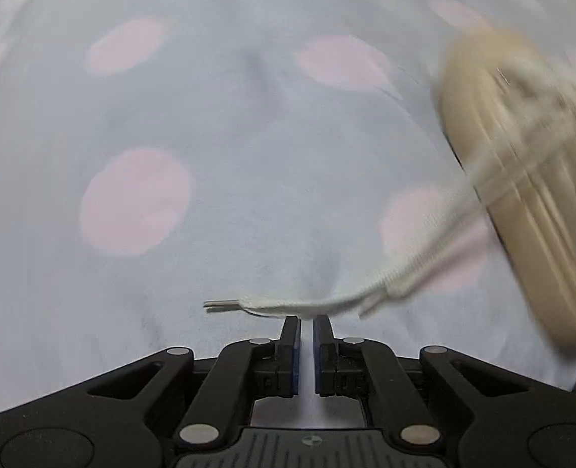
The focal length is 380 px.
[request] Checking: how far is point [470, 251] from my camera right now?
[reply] The depth is 21.1cm.
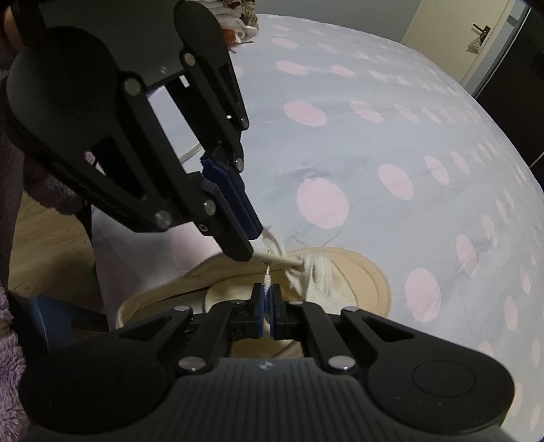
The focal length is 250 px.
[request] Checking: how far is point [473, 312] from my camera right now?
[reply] The depth is 28.2cm.
